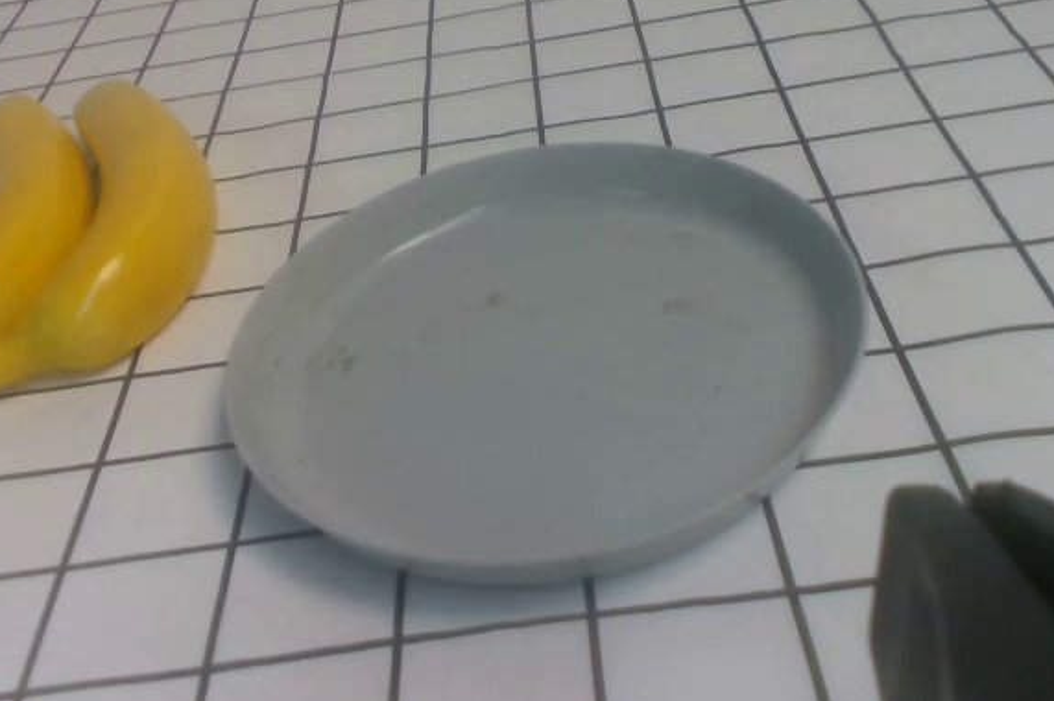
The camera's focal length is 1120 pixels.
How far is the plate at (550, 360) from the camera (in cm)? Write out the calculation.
Physical size ≈ 19.0 cm
Opposite edges: (227, 415), (862, 313)
Apparent size = √((862 − 227)² + (415 − 313)²) = 643 px
Distance = focal length × physical size ÷ apparent size = 1120 × 19.0 ÷ 643 = 33.1 cm
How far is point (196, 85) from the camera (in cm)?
55.4
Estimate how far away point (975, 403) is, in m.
0.313
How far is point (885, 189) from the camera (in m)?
0.394
